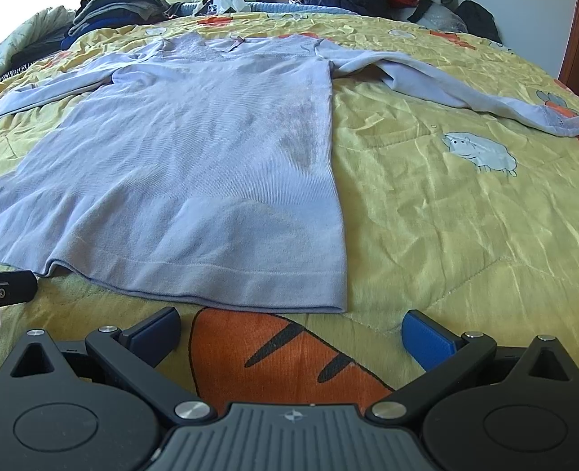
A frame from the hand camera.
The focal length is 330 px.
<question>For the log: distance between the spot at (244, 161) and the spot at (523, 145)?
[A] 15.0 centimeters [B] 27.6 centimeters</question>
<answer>B</answer>
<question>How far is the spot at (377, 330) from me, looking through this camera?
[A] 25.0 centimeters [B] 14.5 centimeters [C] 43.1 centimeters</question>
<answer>B</answer>
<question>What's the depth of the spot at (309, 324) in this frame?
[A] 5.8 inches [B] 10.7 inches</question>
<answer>A</answer>
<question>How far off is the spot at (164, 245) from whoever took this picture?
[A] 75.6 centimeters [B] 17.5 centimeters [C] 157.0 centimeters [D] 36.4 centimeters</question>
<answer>B</answer>
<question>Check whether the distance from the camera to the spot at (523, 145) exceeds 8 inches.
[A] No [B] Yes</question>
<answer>B</answer>
